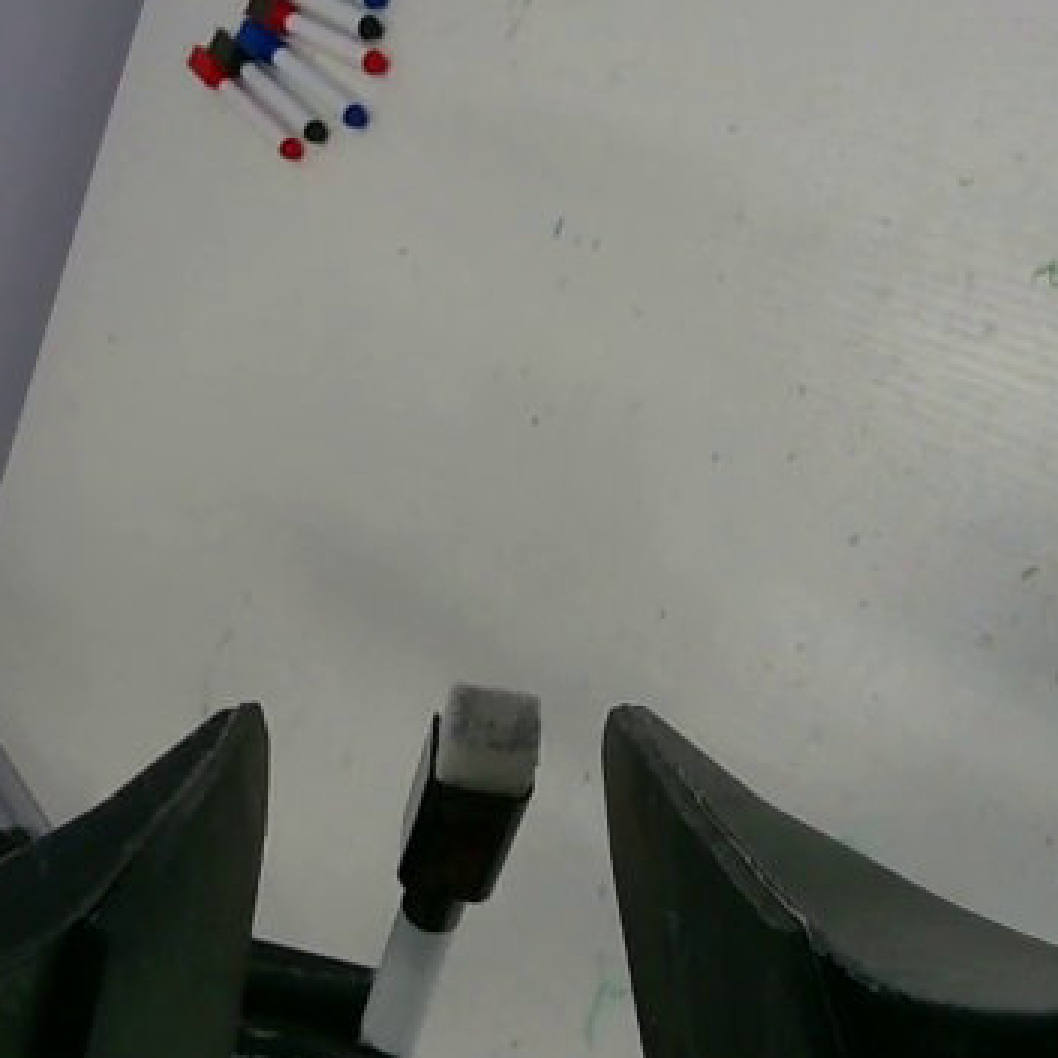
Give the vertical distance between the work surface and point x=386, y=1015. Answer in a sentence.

Its height is 154 millimeters.

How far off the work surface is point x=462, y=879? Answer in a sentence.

Its height is 168 millimeters.

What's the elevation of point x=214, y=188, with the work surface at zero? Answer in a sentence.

Its height is 0 millimeters.

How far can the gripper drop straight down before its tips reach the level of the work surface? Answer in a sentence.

The tips are 175 millimeters up.

